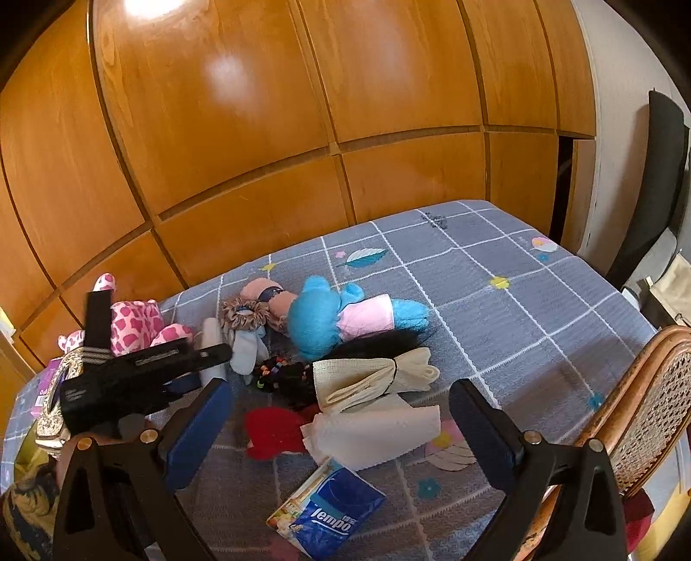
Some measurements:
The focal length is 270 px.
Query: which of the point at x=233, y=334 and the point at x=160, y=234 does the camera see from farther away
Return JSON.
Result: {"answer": "point at x=160, y=234"}
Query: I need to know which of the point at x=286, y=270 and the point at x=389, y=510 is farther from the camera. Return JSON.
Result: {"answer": "point at x=286, y=270"}
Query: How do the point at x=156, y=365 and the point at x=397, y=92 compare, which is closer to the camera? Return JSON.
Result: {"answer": "point at x=156, y=365"}
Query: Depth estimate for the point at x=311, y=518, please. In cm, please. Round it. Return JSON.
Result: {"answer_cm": 13}
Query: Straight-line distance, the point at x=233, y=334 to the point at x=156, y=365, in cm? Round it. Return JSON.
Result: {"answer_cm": 14}
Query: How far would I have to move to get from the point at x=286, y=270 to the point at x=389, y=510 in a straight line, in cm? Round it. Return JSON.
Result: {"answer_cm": 38}
